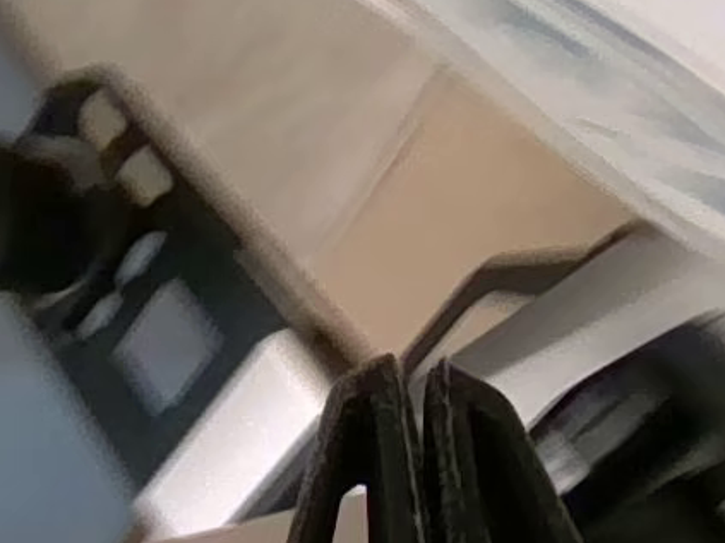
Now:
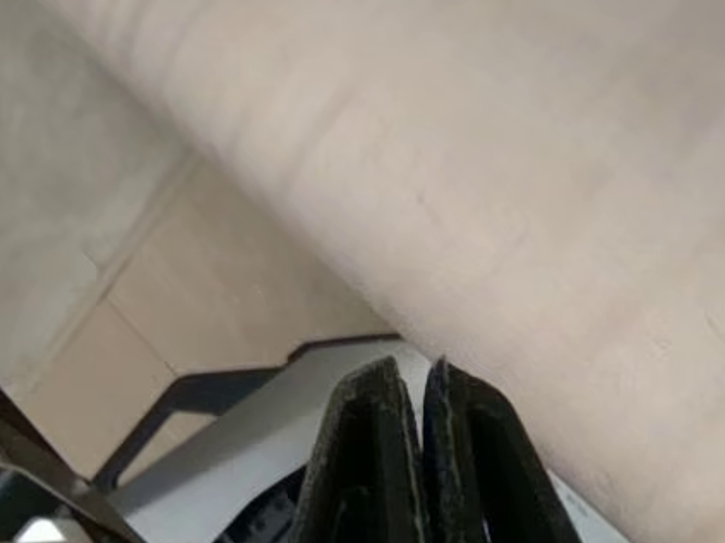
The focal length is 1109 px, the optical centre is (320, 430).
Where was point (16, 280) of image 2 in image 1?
[307, 149]
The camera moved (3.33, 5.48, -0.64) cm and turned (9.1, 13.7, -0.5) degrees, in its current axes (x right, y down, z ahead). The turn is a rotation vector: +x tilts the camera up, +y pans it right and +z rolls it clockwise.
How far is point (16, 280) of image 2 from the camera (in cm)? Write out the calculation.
Same point in image 1: (307, 149)
Lens distortion: small
With the camera's turn undone = (307, 149) rotated by (-9.1, -13.7, 0.5) degrees = (41, 324)
Disparity in y = 324 - 280 = 44 px
Pixels from centre = 324 - 430 = -106 px
Depth = (focal length * move down - pixels from centre * move ahead) / disparity = (1109 * 5.48 - (-106) * (-0.64)) / 44 = (6077.32 - 67.84) / 44 = 6009.48 / 44 = 136.6 cm
